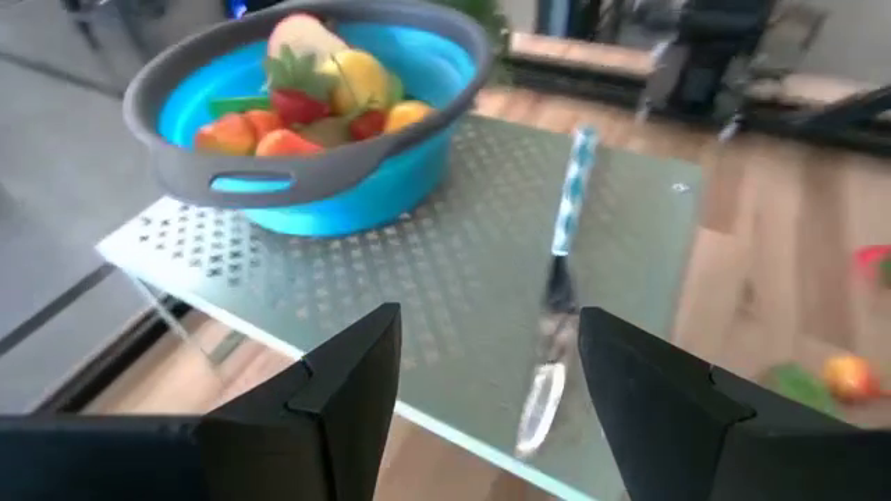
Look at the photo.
1. Of the red fruit seen at [366, 125] and the bowl seen at [391, 174], which one is farther from the gripper's fingertips?
The red fruit
2. the spot where the bowl seen at [391, 174] is: what camera-relative move (left/right, up/down, forward/back) gets the orange-red fruit seen at [849, 376] there?
32.7 centimetres to the left, then 13.1 centimetres up, then 10.7 centimetres back
